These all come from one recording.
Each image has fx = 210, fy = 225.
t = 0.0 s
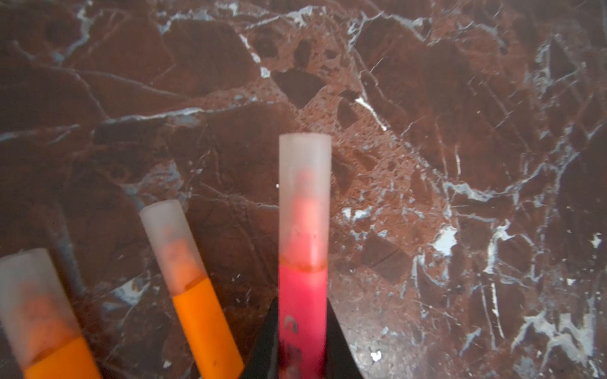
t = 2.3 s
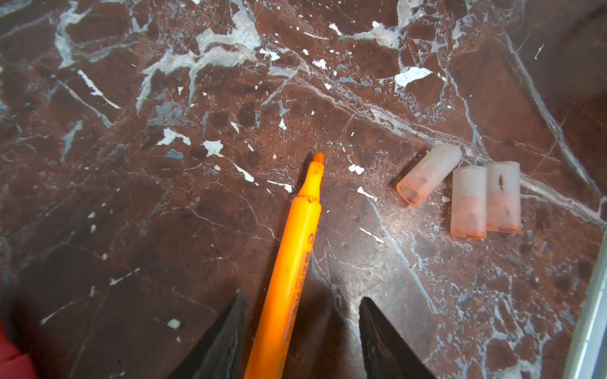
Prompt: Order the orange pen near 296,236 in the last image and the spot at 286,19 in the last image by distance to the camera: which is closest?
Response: the orange pen near 296,236 in the last image

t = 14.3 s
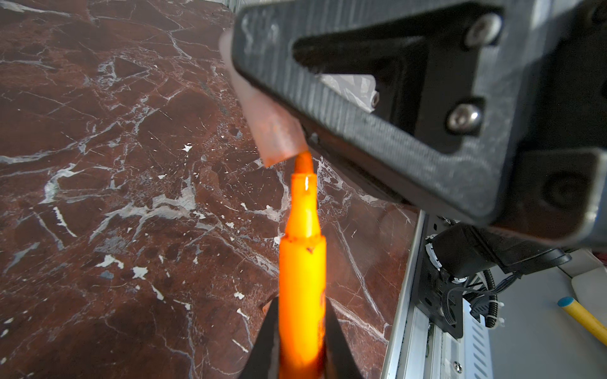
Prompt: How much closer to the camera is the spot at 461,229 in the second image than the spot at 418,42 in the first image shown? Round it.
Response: 4 cm

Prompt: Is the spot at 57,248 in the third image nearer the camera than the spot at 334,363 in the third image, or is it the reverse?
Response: the spot at 334,363 in the third image

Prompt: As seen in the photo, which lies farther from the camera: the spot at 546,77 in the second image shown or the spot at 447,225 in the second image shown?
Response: the spot at 546,77 in the second image shown

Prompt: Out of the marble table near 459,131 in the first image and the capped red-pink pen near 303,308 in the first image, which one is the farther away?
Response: the marble table

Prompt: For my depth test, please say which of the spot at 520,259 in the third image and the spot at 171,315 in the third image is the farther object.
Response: the spot at 520,259 in the third image

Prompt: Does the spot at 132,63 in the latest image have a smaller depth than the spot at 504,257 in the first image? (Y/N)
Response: N

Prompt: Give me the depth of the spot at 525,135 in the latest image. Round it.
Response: 6 cm

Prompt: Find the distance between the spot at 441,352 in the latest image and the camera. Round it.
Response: 24 cm

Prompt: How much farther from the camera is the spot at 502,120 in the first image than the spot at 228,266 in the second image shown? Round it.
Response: 6 cm

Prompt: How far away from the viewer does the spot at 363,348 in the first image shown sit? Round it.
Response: 11 cm

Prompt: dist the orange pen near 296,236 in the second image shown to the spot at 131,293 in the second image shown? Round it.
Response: 8 cm

